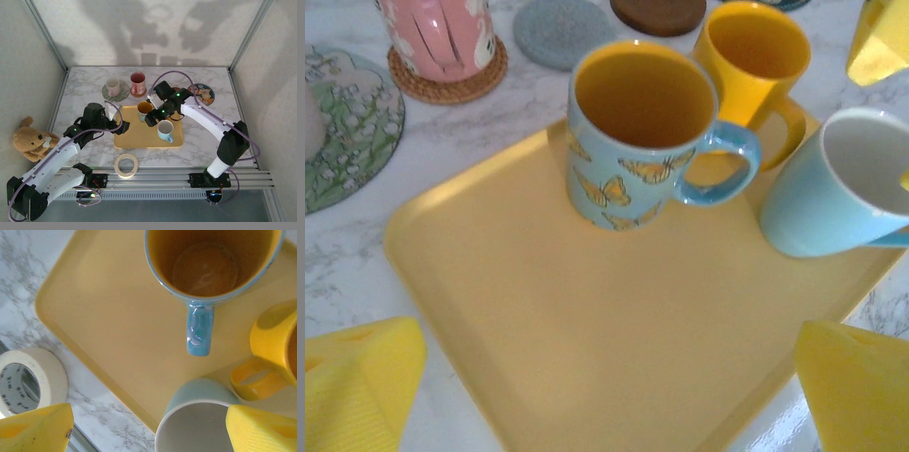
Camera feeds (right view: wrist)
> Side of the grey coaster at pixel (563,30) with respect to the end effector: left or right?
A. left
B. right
A
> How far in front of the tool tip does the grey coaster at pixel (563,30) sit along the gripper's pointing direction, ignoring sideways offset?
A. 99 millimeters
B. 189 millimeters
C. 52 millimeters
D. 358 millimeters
D
